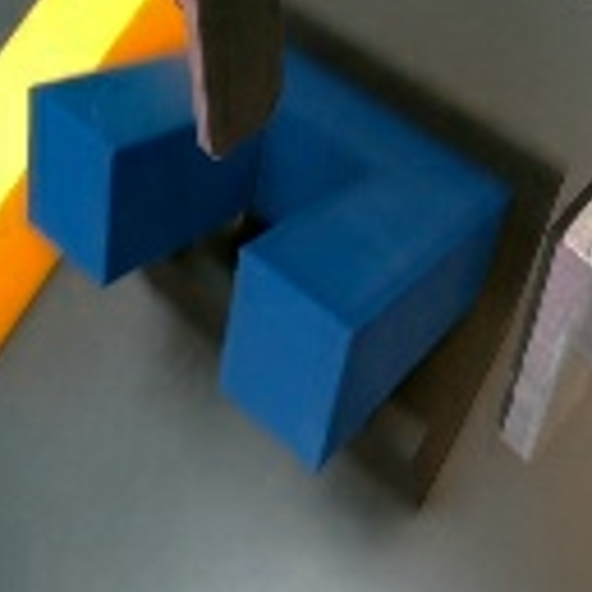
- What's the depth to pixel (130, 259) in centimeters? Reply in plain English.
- The z-distance from the camera to pixel (130, 259) is 19.8 cm.
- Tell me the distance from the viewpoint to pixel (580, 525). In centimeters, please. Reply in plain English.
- The camera is separated from pixel (580, 525) by 21.8 cm.
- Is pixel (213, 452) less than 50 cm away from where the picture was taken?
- Yes
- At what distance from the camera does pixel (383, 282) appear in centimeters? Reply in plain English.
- The range from the camera to pixel (383, 282) is 16.8 cm.
